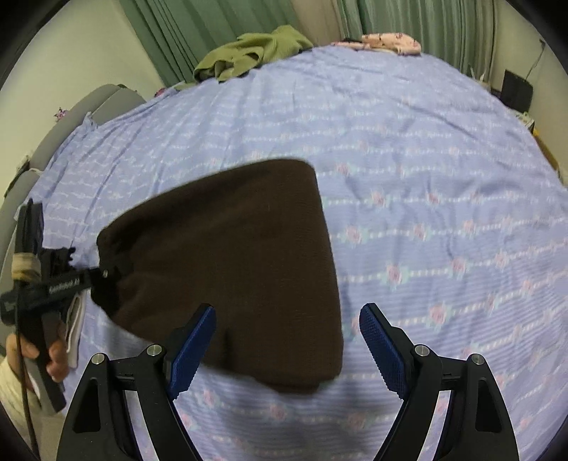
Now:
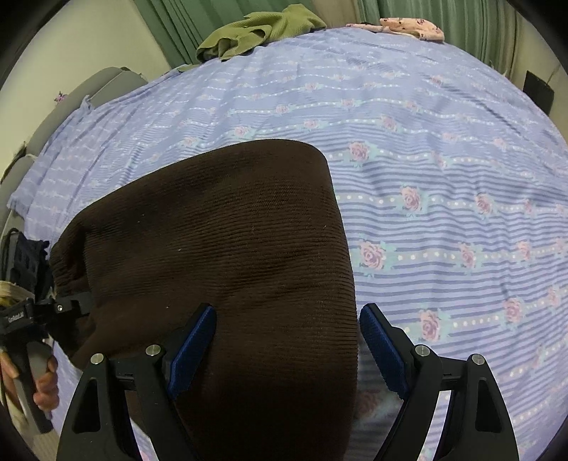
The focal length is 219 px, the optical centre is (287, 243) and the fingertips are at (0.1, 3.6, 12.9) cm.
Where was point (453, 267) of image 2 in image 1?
[408, 240]
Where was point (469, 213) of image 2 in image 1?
[421, 205]
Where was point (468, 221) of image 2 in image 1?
[421, 210]
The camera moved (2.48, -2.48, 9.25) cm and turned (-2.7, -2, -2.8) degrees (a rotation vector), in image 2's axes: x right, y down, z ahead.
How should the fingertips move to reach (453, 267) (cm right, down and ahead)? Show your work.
Same point in image 1: (408, 240)
Lens distortion: too large to triangulate
Depth by eye ≈ 12.3 cm
Right of the camera ≈ 11.9 cm
Down from the camera ≈ 1.7 cm
From the fingertips = (right, down, depth) − fingertips = (11.9, 1.7, 12.3) − (0.1, 3.6, 12.9) = (11.8, -1.9, -0.6) cm
Between the fingers? no
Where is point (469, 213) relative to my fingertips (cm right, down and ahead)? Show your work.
Same point in image 1: (421, 205)
Lens distortion: too large to triangulate
Depth by eye ≈ 13.7 cm
Right of the camera ≈ 15.4 cm
Down from the camera ≈ -2.6 cm
From the fingertips = (right, down, depth) − fingertips = (15.4, -2.6, 13.7) − (0.1, 3.6, 12.9) = (15.3, -6.2, 0.8) cm
Between the fingers? no
